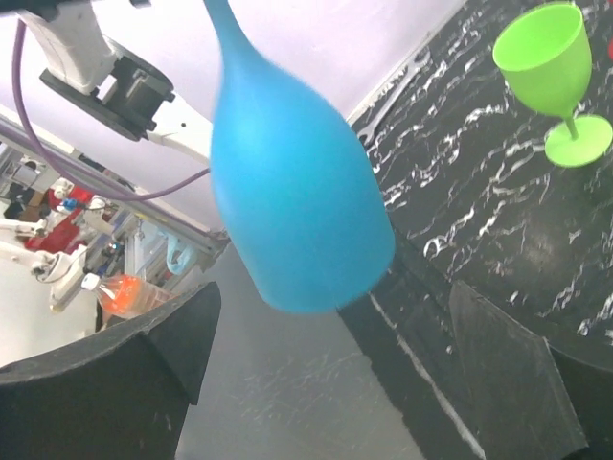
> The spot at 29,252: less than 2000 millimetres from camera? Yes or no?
yes
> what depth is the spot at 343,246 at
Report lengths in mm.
184 millimetres
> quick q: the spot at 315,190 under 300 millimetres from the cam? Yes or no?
yes
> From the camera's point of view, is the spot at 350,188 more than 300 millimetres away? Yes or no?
no
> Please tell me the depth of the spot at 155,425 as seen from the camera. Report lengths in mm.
102 millimetres
